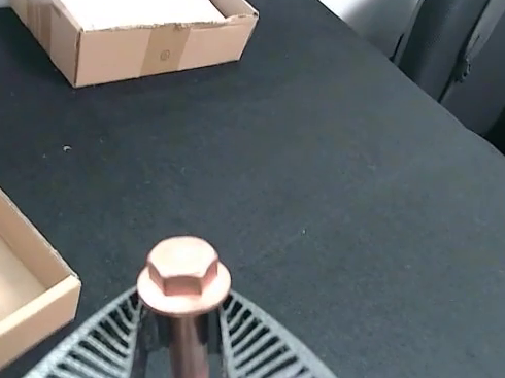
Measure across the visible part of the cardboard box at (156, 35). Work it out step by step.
Real span ≈ 19.9 cm
Edge pixels: (34, 35), (249, 35)
Span in the image = 249 - 34 = 215 px
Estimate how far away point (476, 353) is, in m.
0.308
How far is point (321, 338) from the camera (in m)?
0.286
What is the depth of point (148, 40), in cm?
37.9
